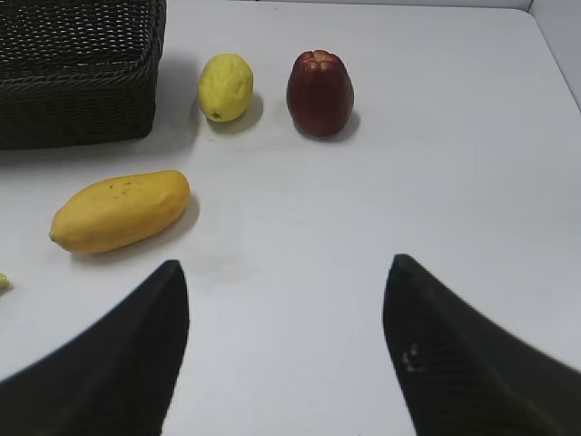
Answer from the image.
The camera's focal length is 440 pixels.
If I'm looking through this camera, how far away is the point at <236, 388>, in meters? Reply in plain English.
Seen from the camera, the point at <236, 388> lies at a depth of 0.321 meters.

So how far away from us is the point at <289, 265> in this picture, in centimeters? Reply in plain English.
The point at <289, 265> sits 38.2 centimeters from the camera.

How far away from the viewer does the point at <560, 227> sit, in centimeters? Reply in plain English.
Along the camera's viewing axis, the point at <560, 227> is 39.9 centimeters out.

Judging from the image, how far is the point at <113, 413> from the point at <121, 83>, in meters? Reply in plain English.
distance from the point at <113, 413> to the point at <121, 83> is roughly 0.378 meters

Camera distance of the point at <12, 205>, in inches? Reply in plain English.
The point at <12, 205> sits 17.1 inches from the camera.

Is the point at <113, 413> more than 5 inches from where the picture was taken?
No

